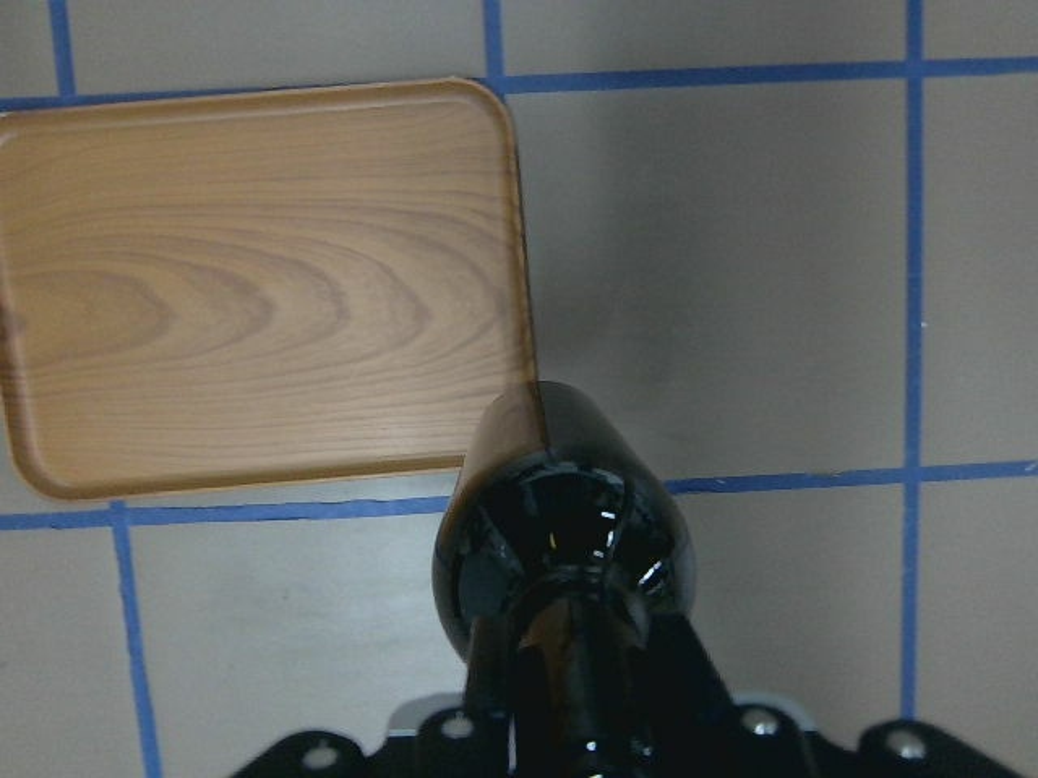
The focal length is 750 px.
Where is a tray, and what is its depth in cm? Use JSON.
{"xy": [265, 287], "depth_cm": 43.8}
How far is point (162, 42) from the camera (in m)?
0.421
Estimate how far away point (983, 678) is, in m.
0.484
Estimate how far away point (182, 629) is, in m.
0.464
